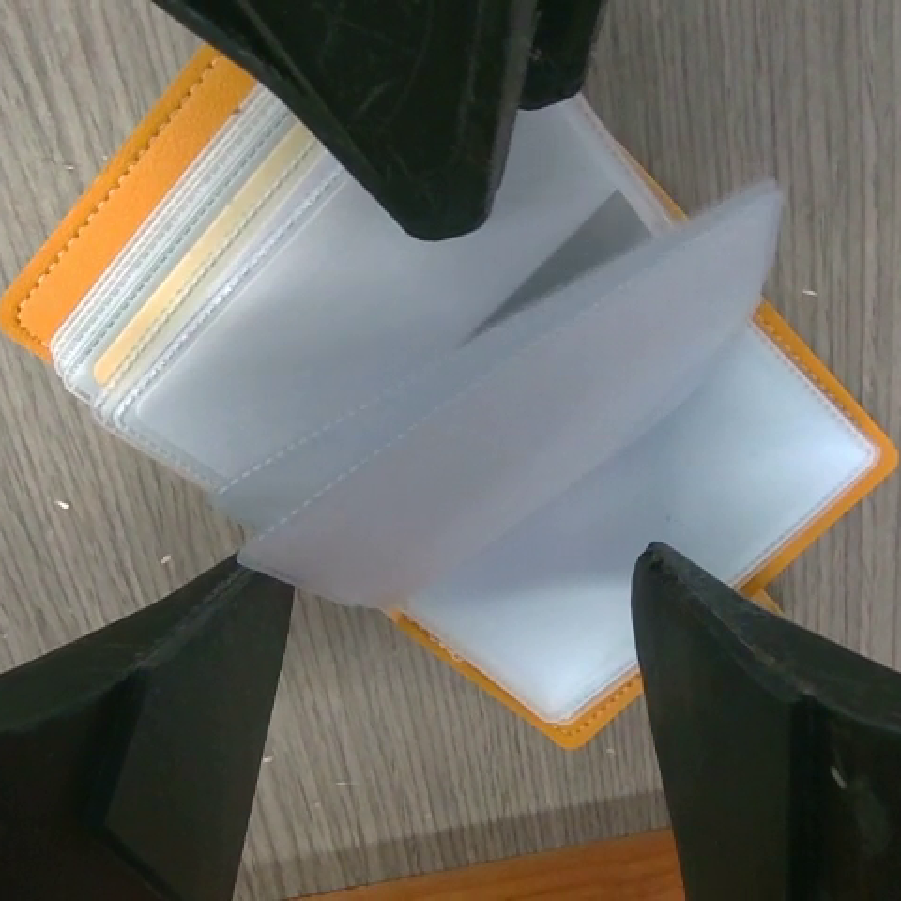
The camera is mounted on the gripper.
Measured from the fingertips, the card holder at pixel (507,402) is 0.03m away.
